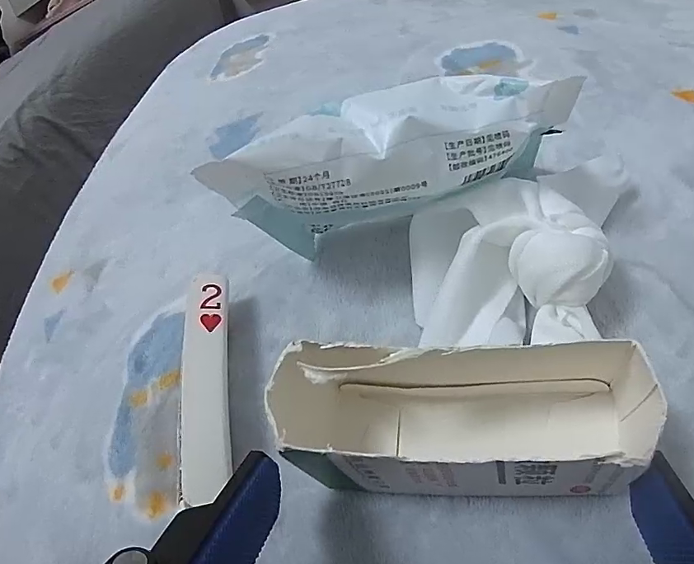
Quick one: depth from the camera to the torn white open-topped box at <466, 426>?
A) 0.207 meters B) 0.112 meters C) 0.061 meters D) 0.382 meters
B)

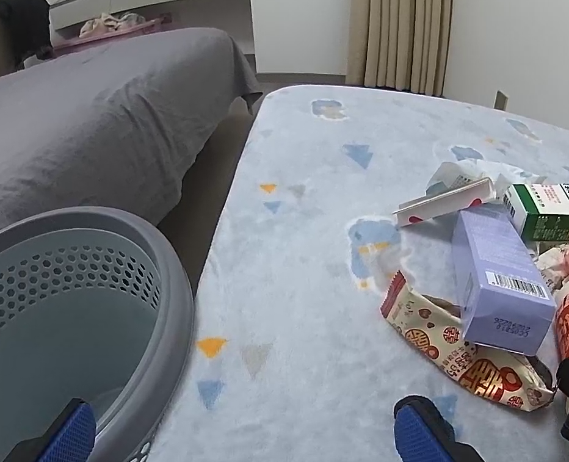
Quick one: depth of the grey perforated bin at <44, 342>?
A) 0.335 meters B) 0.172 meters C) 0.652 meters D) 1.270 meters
A)

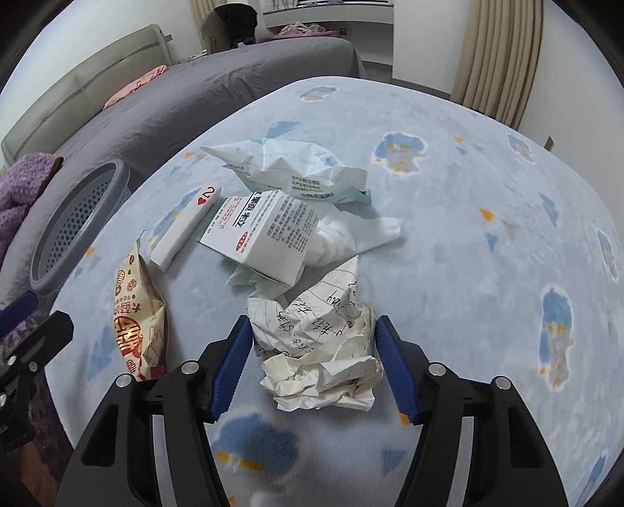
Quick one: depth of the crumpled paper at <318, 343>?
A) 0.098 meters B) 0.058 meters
A)

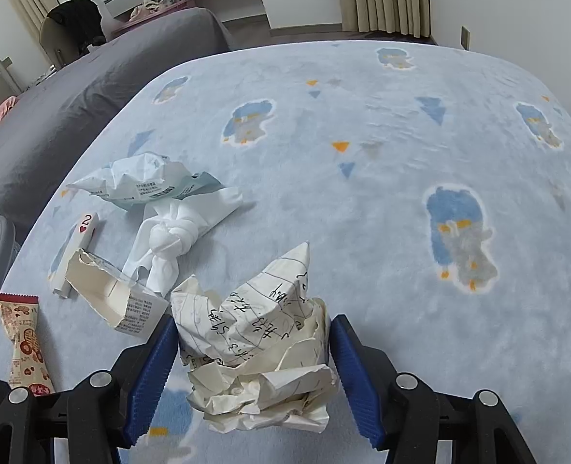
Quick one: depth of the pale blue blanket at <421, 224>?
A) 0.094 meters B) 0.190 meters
B)

